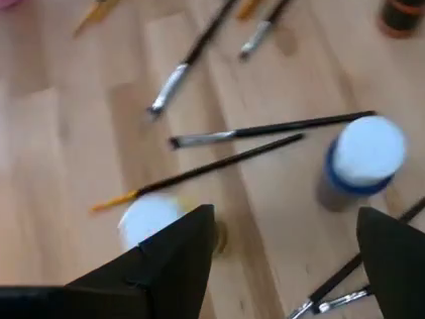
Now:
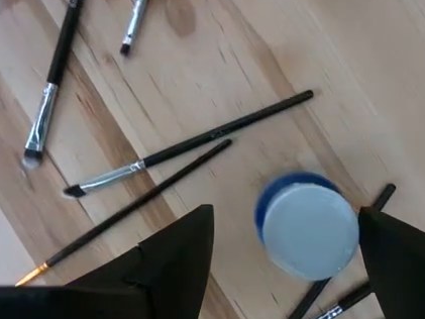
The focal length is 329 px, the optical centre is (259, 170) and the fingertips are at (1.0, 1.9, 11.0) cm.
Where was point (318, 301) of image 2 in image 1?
[345, 282]
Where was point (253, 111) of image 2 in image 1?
[325, 116]
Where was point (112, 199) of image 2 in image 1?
[200, 156]
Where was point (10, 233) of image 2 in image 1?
[114, 164]
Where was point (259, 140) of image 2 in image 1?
[324, 140]
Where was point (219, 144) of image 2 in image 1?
[292, 136]
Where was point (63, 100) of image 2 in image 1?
[187, 79]
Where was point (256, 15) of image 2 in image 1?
[343, 53]
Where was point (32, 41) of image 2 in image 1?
[179, 38]
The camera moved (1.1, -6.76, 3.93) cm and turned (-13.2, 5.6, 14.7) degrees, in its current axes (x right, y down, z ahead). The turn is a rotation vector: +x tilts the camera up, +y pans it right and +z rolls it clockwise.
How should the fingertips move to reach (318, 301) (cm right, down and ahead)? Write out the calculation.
In image 1: (345, 282)
Lens distortion: small
Without the rotation = (345, 282) rotated by (13.2, -5.6, -14.7) degrees = (323, 182)
Parallax in y = 182 - 301 = -119 px
Pixels from centre = 182 - 170 = 12 px
Depth = (focal length * move down - pixels from centre * move ahead) / parallax = (329 * (-6.76) - 12 * 3.93) / (-119) = (-2224.04 - 47.16) / (-119) = -2271.2 / (-119) = 19.1 cm
Right of the camera = (x - centre x) * depth / focal length = (318 - 259) * 19.1 / 329 = 3.4 cm
Down from the camera = (y - centre y) * depth / focal length = (301 - 170) * 19.1 / 329 = 7.6 cm
Offset = (right, down, depth) - fingertips = (3.4, 7.6, 19.1) - (1.0, 1.9, 11.0) = (2.4, 5.7, 8.1) cm
Would the fingertips close on that exact spot? no
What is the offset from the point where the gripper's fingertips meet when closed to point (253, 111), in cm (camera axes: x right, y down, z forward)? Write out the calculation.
In image 1: (325, 116)
Lens distortion: small
Without the rotation = (325, 116) rotated by (13.2, -5.6, -14.7) degrees = (269, 23)
Parallax in y = 23 - 111 = -88 px
Pixels from centre = 23 - 170 = -147 px
Depth = (focal length * move down - pixels from centre * move ahead) / parallax = (329 * (-6.76) - (-147) * 3.93) / (-88) = (-2224.04 - (-577.71)) / (-88) = -1646.33 / (-88) = 18.7 cm
Right of the camera = (x - centre x) * depth / focal length = (253 - 259) * 18.7 / 329 = -0.3 cm
Down from the camera = (y - centre y) * depth / focal length = (111 - 170) * 18.7 / 329 = -3.4 cm
Offset = (right, down, depth) - fingertips = (-0.3, -3.4, 18.7) - (1.0, 1.9, 11.0) = (-1.3, -5.3, 7.7) cm
Would the fingertips close on that exact spot? no
